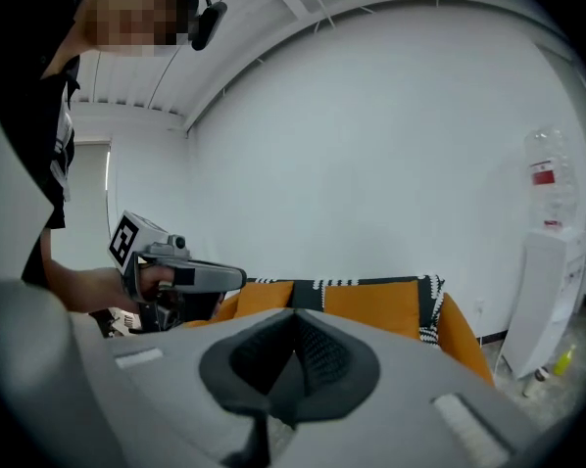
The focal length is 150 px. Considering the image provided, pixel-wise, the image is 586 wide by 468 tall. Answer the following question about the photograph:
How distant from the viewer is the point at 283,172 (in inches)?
43.47

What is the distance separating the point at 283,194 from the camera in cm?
113.3

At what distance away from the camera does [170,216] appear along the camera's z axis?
4.724ft

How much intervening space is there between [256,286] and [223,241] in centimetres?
66.3

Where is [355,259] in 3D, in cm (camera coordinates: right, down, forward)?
(41.7, 17.5, 93.9)

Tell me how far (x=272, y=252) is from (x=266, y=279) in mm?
302

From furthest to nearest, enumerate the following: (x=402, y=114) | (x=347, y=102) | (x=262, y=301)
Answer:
1. (x=262, y=301)
2. (x=347, y=102)
3. (x=402, y=114)

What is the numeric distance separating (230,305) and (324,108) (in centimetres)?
175.3

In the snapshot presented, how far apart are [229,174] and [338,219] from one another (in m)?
1.16

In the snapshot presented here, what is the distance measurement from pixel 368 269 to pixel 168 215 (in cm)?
206.2

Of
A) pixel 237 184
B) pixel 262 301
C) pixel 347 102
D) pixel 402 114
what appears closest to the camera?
pixel 402 114

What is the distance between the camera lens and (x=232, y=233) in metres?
1.49

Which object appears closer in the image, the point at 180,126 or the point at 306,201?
the point at 306,201

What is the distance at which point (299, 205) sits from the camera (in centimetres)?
108.2

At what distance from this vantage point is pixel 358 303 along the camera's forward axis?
2.525 feet

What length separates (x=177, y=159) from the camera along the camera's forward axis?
152.8 centimetres

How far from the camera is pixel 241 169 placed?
1306 millimetres

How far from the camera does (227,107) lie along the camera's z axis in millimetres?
1296

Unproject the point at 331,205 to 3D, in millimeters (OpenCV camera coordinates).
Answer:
(260, -195, 967)

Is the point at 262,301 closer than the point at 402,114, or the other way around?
the point at 402,114

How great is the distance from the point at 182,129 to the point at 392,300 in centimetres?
293.0

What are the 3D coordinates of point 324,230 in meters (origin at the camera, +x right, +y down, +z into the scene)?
(0.222, -0.024, 1.017)
